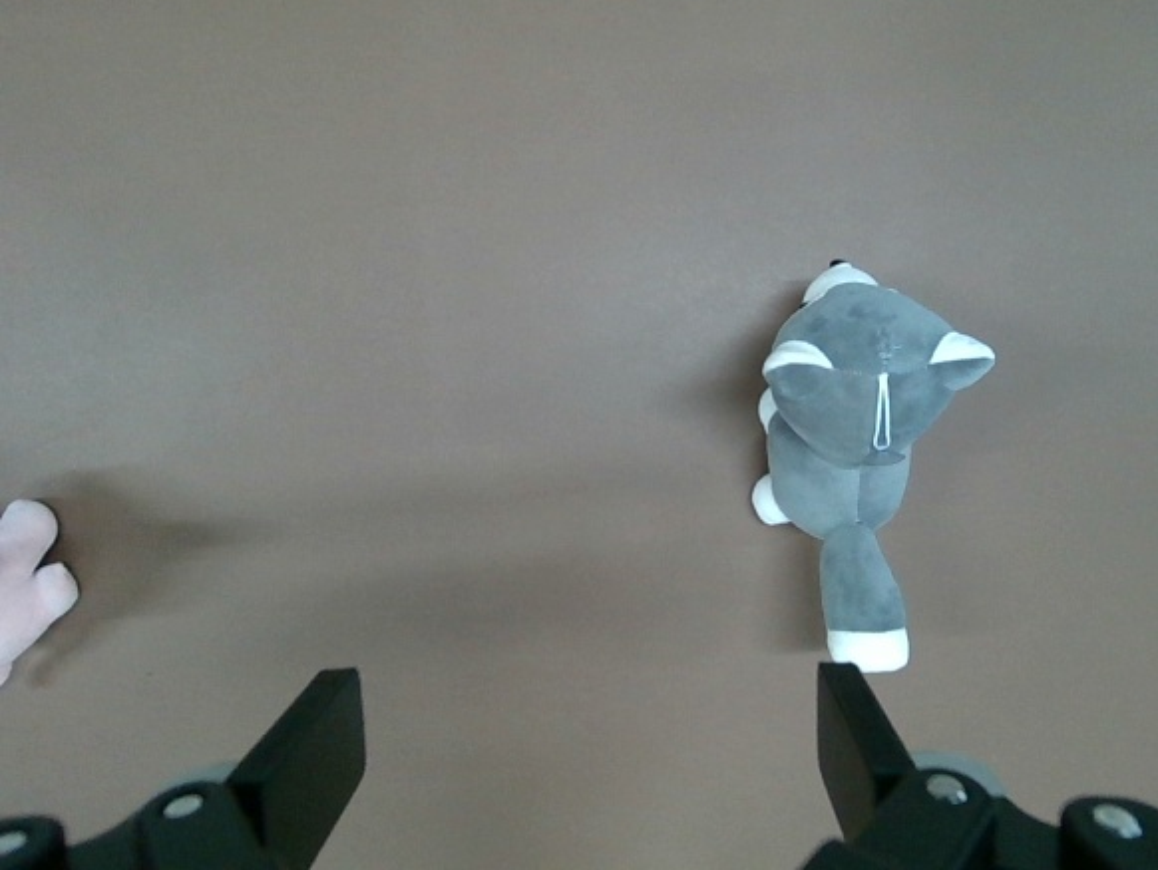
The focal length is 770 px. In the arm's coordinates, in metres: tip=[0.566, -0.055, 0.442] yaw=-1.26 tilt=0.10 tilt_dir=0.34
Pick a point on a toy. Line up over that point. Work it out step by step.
Toy: pixel (864, 367)
Where the gripper would land: (625, 460)
Error right in the image ≈ 0.145 m
Error up in the image ≈ 0.068 m
Image right, in the arm's axes = (cos(yaw), sin(yaw)) = (cos(-1.26), sin(-1.26)) = (0.306, -0.952)
Image up, in the arm's axes = (-sin(yaw), cos(yaw)) = (0.952, 0.306)
Move = error right · image right + error up · image up = 0.145 · (0.306, -0.952) + 0.068 · (0.952, 0.306) = (0.109, -0.117) m
New position = tip + move = (0.566, -0.055) + (0.109, -0.117) = (0.675, -0.172) m
Distance to move = √(0.109² + (-0.117)²) = 0.160 m
Lined up to begin with (within 0.02 m)? 0.160 ≥ 0.02, so no
